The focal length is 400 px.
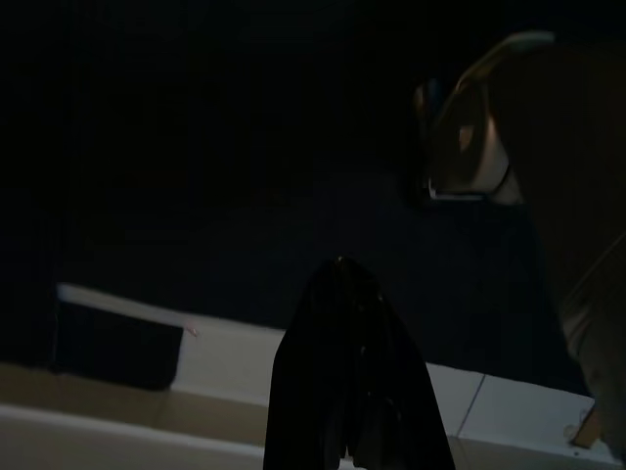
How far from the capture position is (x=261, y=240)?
501 millimetres

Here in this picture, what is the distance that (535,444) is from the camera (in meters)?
0.637

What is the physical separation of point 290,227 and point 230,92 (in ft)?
0.574

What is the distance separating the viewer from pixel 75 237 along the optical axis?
484 mm

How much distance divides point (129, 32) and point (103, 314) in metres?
0.344

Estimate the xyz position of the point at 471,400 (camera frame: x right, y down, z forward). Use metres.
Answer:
(0.235, 0.254, 0.602)

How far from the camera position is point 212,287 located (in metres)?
0.515

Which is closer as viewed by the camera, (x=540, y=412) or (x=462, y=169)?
(x=462, y=169)

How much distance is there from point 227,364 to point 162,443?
124mm

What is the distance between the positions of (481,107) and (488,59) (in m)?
0.041

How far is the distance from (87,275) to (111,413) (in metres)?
0.182

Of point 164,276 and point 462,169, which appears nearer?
point 462,169

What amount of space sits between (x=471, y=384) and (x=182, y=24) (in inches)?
24.20

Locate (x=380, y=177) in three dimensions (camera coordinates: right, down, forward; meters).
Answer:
(0.077, -0.069, 0.485)

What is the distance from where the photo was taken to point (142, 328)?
1.718ft

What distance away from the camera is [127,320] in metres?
0.518

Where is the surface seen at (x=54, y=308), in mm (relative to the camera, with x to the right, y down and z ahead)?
(-338, 96, 504)

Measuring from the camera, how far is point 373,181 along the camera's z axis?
19.15 inches

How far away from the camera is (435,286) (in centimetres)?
53.0

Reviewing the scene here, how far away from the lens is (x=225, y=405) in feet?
1.835
